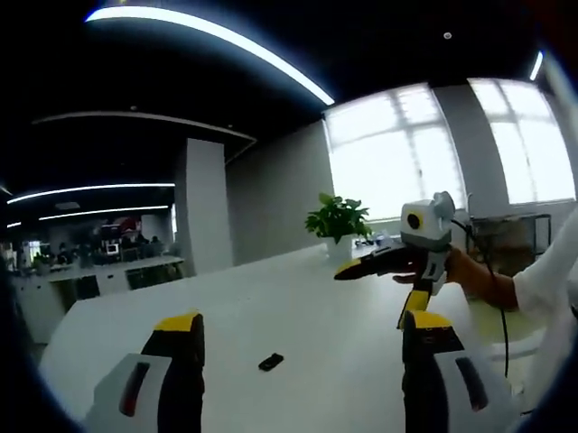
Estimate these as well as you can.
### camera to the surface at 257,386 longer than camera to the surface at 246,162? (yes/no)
No.

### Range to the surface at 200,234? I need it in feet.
Around 8.9 ft.

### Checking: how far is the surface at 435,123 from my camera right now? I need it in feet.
Around 5.4 ft.

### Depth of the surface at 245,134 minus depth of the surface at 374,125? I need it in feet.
Around 2.8 ft.

